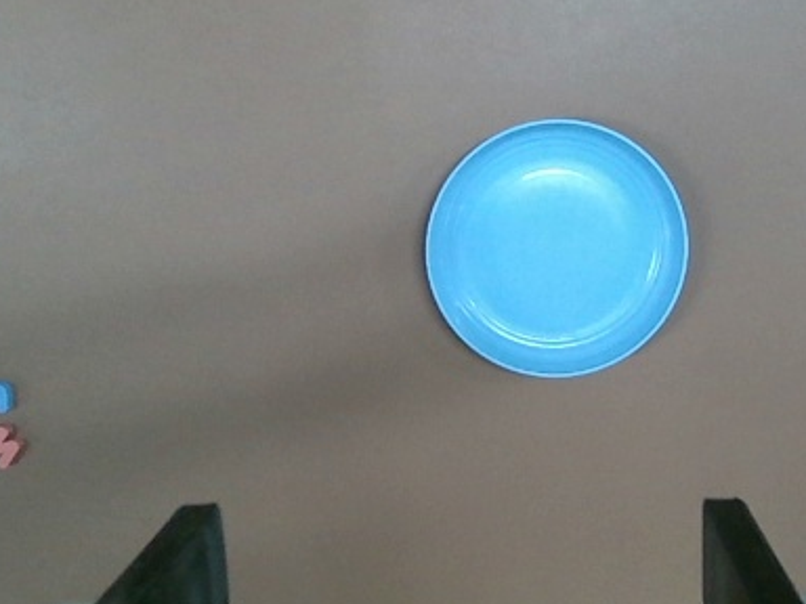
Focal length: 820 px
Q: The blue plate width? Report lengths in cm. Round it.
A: ~20 cm
